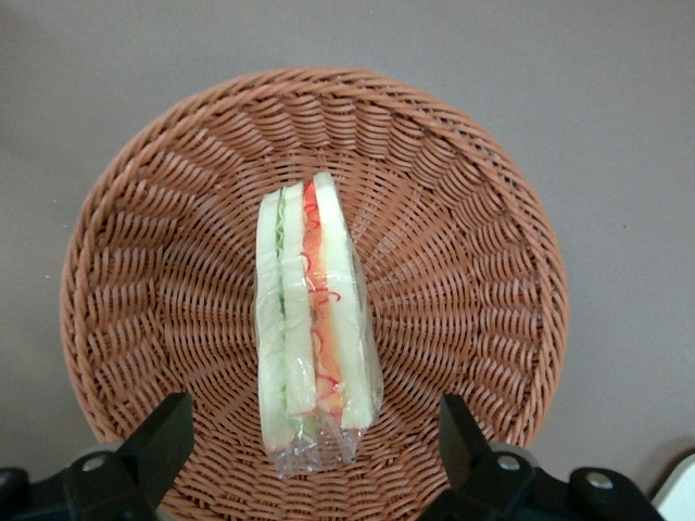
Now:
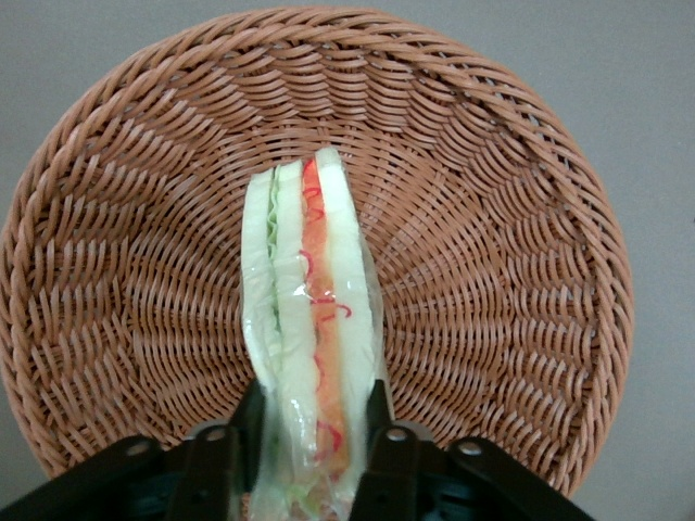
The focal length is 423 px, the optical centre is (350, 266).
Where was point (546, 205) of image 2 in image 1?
[498, 215]
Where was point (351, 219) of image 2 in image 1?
[341, 228]
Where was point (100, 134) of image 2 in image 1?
[148, 164]
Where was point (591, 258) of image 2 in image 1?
[533, 256]
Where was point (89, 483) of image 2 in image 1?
on the gripper
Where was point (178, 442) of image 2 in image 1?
[202, 419]
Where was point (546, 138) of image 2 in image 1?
[495, 164]
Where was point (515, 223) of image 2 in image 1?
[477, 229]
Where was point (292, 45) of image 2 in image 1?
[298, 95]
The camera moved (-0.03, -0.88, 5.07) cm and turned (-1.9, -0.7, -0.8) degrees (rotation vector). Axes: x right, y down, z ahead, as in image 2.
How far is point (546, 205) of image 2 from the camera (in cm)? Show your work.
Same point in image 1: (498, 215)
Lens distortion: small
Corrected for the turn = (498, 215) rotated by (1.9, 0.7, 0.8) degrees = (505, 203)
Parallax in x = 505 - 546 = -41 px
Pixels from centre = 505 - 350 = 155 px
Depth = (focal length * move right - pixels from centre * move ahead) / parallax = (423 * (-0.03) - 155 * 5.07) / (-41) = (-12.69 - 785.85) / (-41) = -798.54 / (-41) = 19.5 cm
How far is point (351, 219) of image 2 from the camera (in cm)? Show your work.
Same point in image 1: (341, 228)
Lens distortion: small
Corrected for the turn = (341, 228) rotated by (1.9, 0.7, 0.8) degrees = (347, 214)
Parallax in y = 214 - 219 = -5 px, too small to triangulate
Estimated depth ≈ 16.4 cm
